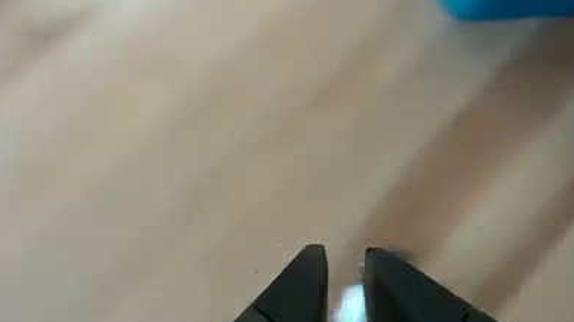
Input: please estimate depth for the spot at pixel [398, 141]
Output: 28.1 cm
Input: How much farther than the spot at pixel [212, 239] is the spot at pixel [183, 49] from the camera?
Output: 5.0 cm
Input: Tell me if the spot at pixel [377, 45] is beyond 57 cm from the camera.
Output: no
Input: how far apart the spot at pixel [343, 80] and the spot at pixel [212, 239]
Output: 12.5 cm
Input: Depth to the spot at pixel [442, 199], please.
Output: 26.6 cm
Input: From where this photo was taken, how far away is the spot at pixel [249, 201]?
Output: 27.8 cm
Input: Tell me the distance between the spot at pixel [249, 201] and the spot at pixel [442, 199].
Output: 10.9 cm
